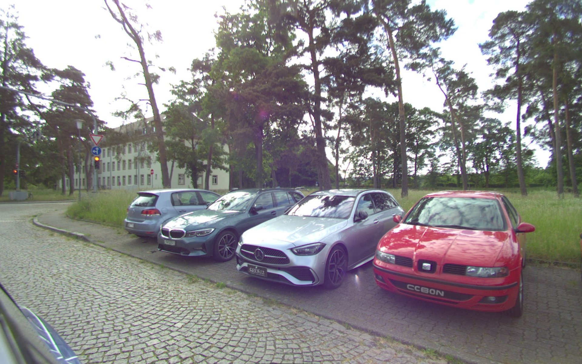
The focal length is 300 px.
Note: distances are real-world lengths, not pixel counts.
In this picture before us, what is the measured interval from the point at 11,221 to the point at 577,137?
57.4 metres

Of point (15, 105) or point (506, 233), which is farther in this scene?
point (15, 105)

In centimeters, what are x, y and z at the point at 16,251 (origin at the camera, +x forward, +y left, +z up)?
(706, 629, -160)

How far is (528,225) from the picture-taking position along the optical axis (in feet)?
13.3

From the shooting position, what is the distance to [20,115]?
36.0 metres

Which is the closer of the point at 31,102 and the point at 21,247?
the point at 21,247

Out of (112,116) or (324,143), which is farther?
(112,116)

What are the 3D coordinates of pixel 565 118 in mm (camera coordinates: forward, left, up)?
(34751, -32077, 6956)

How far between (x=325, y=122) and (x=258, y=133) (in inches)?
121

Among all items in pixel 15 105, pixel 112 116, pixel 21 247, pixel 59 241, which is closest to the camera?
pixel 21 247

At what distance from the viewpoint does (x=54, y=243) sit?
818cm

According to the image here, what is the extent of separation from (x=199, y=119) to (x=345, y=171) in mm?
31667

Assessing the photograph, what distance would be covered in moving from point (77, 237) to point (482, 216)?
1070 cm

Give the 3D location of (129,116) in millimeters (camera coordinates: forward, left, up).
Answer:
(26778, 13933, 5561)

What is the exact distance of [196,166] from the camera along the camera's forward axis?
38350mm

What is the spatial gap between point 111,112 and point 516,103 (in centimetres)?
4275

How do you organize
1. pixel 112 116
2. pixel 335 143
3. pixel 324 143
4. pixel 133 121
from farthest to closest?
pixel 133 121, pixel 112 116, pixel 335 143, pixel 324 143

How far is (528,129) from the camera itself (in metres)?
42.7

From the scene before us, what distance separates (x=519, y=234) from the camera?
158 inches

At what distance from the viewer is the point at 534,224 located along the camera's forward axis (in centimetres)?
402

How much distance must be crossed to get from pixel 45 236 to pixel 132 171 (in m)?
62.8

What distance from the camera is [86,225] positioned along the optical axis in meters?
11.3

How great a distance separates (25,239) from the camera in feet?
29.3
